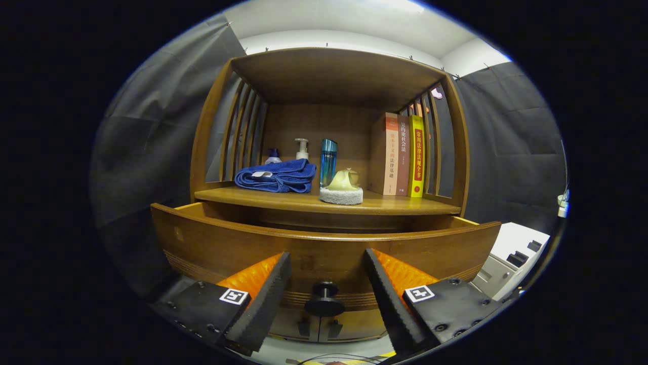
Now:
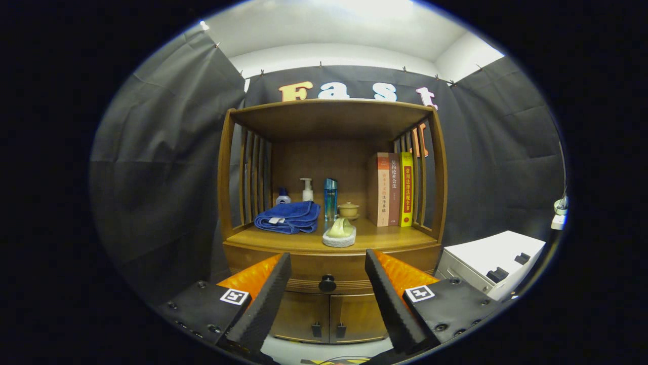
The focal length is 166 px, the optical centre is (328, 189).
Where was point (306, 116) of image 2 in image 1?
[311, 68]
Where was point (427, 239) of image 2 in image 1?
[446, 206]
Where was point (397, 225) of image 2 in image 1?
[406, 196]
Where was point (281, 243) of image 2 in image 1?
[265, 198]
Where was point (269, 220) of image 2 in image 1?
[253, 173]
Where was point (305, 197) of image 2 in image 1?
[298, 158]
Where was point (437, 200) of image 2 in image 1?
[457, 159]
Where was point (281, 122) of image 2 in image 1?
[283, 73]
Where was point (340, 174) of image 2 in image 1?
[341, 139]
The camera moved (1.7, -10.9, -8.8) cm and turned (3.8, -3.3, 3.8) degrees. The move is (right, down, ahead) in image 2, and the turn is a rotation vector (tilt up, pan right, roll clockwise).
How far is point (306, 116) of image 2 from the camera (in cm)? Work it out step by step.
Same point in image 1: (311, 68)
Lens distortion: too large to triangulate
Estimated depth ≈ 43.6 cm
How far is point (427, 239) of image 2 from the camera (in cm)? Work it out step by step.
Same point in image 1: (446, 206)
Lens distortion: too large to triangulate
Estimated depth ≈ 36.3 cm
